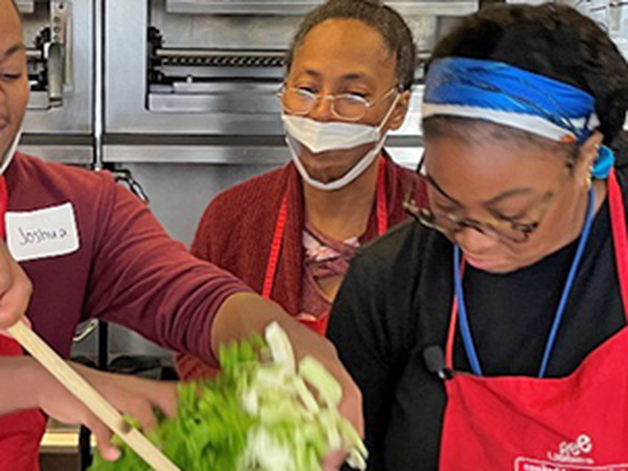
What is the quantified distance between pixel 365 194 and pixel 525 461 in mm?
1122

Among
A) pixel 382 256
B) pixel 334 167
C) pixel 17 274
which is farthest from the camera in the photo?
pixel 334 167

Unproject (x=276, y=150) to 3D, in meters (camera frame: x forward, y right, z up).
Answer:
(3.49, -0.10, 0.23)

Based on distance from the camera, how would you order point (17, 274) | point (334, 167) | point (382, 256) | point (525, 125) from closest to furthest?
point (17, 274), point (525, 125), point (382, 256), point (334, 167)

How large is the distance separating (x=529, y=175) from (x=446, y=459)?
15.6 inches

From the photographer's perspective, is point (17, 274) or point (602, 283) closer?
point (17, 274)

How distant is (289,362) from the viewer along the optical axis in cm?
118

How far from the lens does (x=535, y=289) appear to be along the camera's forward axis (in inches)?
66.7

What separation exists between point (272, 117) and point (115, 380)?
217cm

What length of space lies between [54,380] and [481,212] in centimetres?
54

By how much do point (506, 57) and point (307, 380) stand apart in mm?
532

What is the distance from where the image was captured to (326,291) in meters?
2.60

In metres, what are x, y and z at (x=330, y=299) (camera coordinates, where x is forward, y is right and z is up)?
(2.59, 0.03, -0.13)

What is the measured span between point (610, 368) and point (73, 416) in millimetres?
672

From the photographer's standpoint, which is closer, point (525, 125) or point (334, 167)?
point (525, 125)

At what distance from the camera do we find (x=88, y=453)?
283 centimetres

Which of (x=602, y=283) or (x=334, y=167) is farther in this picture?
(x=334, y=167)

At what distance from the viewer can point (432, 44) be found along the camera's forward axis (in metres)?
3.58

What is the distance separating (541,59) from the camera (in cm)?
154

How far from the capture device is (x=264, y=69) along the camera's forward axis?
11.3 feet

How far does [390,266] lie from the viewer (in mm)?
1800

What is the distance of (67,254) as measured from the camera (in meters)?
1.91

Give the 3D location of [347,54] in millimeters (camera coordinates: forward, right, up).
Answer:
(2584, 62, 358)
